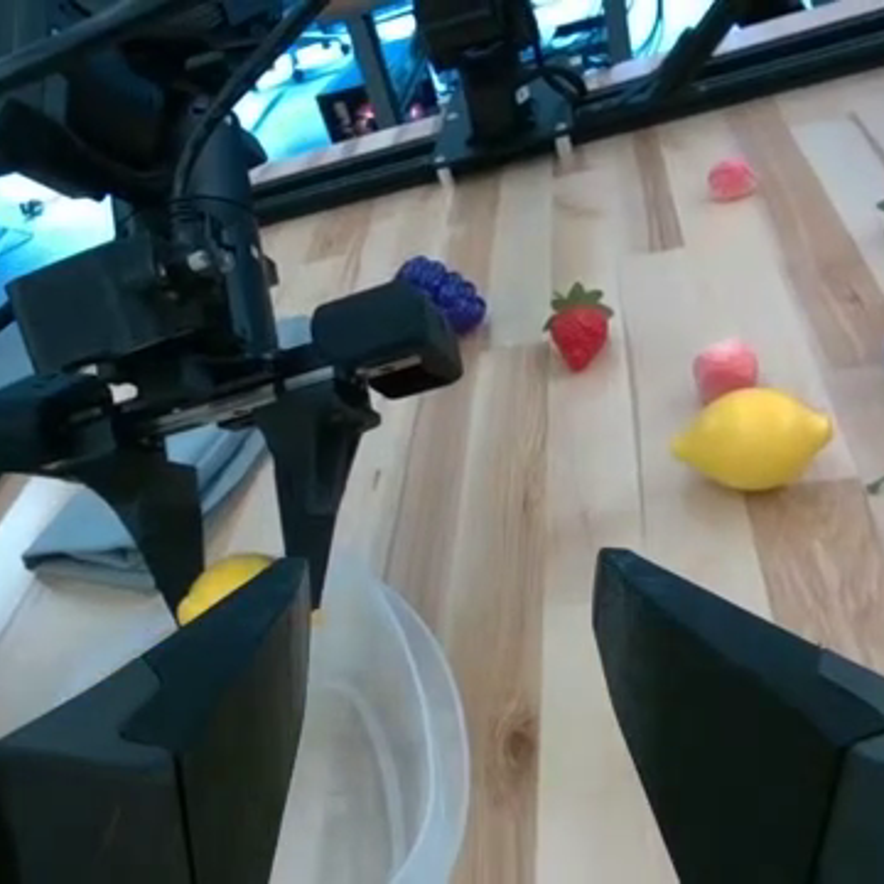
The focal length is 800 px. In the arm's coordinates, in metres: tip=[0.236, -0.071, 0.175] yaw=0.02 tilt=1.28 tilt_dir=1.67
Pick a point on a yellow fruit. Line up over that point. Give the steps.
Yellow fruit: at (755, 438)
Going straight down, the gripper lands: below the picture
Error right in the picture ≈ 0.112 m
Error up in the picture ≈ 0.193 m
Picture right, in the arm's axes = (cos(yaw), sin(yaw)) = (cos(0.02), sin(0.02)) = (1.000, 0.020)
Picture up, in the arm's axes = (-sin(yaw), cos(yaw)) = (-0.020, 1.000)
Move = error right × picture right + error up × picture up = 0.112 × (1.000, 0.020) + 0.193 × (-0.020, 1.000) = (0.108, 0.195) m
Goal = tip + move = (0.236, -0.071) + (0.108, 0.195) = (0.344, 0.124) m
Length of the move = √(0.108² + 0.195²) = 0.223 m
Lined up already (within 0.02 m)? 0.223 ≥ 0.02, so no
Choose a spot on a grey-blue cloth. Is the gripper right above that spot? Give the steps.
Grey-blue cloth: at (84, 551)
Going straight down, the gripper lands: below the picture
Error right in the picture ≈ -0.229 m
Error up in the picture ≈ 0.246 m
Picture right, in the arm's axes = (cos(yaw), sin(yaw)) = (cos(0.02), sin(0.02)) = (1.000, 0.020)
Picture up, in the arm's axes = (-sin(yaw), cos(yaw)) = (-0.020, 1.000)
Move = error right × picture right + error up × picture up = -0.229 × (1.000, 0.020) + 0.246 × (-0.020, 1.000) = (-0.234, 0.241) m
Goal = tip + move = (0.236, -0.071) + (-0.234, 0.241) = (0.002, 0.170) m
Length of the move = √((-0.234)² + 0.241²) = 0.336 m
Lined up (within 0.02 m)? 0.336 ≥ 0.02, so no
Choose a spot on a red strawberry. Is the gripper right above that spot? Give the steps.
Red strawberry: at (575, 322)
Going straight down, the gripper lands: below the picture
Error right in the picture ≈ 0.064 m
Error up in the picture ≈ 0.326 m
Picture right, in the arm's axes = (cos(yaw), sin(yaw)) = (cos(0.02), sin(0.02)) = (1.000, 0.020)
Picture up, in the arm's axes = (-sin(yaw), cos(yaw)) = (-0.020, 1.000)
Move = error right × picture right + error up × picture up = 0.064 × (1.000, 0.020) + 0.326 × (-0.020, 1.000) = (0.057, 0.327) m
Goal = tip + move = (0.236, -0.071) + (0.057, 0.327) = (0.293, 0.256) m
Length of the move = √(0.057² + 0.327²) = 0.332 m
Lined up (within 0.02 m)? 0.332 ≥ 0.02, so no
